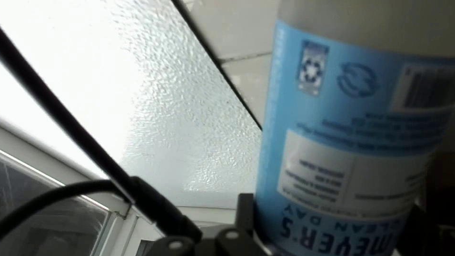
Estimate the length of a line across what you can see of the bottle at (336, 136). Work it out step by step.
Physical span ≈ 5.8 cm
Endpoints: (262, 127), (435, 149)
Span in the image = √((435 - 262)² + (149 - 127)²) = 174 px
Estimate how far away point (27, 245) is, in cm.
46.3
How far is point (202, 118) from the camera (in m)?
0.29
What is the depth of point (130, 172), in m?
0.45
